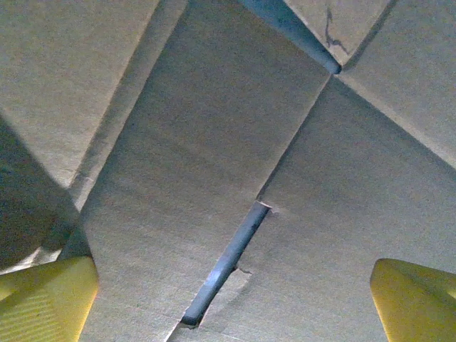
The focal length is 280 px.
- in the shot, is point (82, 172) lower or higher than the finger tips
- Point (82, 172) is higher in the shot.
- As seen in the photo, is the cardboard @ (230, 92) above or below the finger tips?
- In the photo, the cardboard @ (230, 92) is above the finger tips.
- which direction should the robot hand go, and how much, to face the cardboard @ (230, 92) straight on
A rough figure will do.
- Approximately 0.00 meters to the left and 0.06 meters up.
